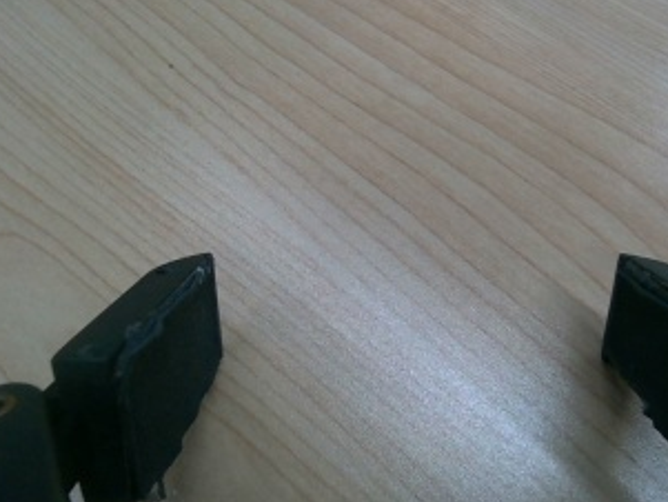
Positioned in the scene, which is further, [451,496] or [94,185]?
[94,185]

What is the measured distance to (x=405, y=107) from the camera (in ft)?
0.441

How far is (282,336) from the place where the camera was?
0.346ft

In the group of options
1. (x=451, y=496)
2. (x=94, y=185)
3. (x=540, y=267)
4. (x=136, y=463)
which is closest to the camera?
(x=136, y=463)

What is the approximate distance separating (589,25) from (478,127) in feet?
0.192

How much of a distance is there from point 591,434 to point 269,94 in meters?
0.117

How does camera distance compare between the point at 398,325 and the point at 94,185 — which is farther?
the point at 94,185

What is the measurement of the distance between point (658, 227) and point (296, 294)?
0.088 metres

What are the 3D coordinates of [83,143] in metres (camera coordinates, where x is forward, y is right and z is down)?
(0.136, -0.068, -0.029)

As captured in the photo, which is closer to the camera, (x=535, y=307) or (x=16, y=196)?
(x=535, y=307)

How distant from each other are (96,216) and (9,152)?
0.118 ft

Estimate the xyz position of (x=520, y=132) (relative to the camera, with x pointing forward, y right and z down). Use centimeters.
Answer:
(12.8, 5.1, -3.2)

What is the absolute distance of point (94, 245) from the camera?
0.120m

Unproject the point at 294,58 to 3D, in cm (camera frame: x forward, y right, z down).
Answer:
(14.7, -1.2, -5.8)

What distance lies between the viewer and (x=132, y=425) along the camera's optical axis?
0.205 feet

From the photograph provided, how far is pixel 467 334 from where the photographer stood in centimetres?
10.2

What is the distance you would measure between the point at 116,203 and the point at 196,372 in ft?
0.207

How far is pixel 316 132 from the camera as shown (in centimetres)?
13.2

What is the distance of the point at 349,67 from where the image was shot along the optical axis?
14.3cm

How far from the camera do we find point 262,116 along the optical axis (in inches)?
5.36

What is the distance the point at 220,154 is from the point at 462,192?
0.064 m

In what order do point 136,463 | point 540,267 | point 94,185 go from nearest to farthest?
1. point 136,463
2. point 540,267
3. point 94,185

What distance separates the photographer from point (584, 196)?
0.117 metres
